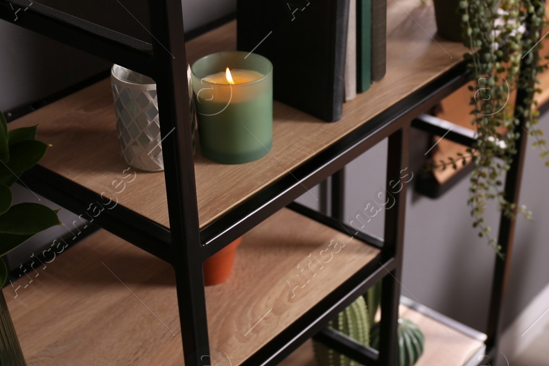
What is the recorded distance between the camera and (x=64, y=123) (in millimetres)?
1096

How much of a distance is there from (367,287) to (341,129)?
272 mm

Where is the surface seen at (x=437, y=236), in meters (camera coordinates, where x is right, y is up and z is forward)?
(0.43, -0.14, 2.23)

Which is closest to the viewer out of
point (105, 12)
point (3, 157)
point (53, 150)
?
point (3, 157)

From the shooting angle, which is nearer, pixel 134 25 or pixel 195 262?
pixel 195 262

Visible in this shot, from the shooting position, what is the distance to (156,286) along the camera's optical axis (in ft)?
3.92

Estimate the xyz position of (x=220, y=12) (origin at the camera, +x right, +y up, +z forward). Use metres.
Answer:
(-0.08, 0.27, 1.39)

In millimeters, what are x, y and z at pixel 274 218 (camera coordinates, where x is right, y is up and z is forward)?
(1, -55, 1367)

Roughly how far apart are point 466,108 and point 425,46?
2.74ft

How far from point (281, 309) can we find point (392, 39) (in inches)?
17.7

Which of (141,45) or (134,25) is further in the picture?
(134,25)

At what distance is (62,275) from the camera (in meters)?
1.20

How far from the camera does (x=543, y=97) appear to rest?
2278 millimetres

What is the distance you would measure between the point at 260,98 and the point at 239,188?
0.34 feet

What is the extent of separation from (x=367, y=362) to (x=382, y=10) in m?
0.60

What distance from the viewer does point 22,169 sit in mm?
805

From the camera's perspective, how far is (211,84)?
0.96m

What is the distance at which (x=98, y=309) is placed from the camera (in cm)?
114

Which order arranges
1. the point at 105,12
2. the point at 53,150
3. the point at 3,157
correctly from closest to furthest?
the point at 3,157, the point at 53,150, the point at 105,12

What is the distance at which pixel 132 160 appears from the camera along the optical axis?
3.26ft

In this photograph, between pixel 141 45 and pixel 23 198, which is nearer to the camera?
pixel 141 45

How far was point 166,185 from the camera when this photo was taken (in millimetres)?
900

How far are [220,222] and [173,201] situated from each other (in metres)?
0.08
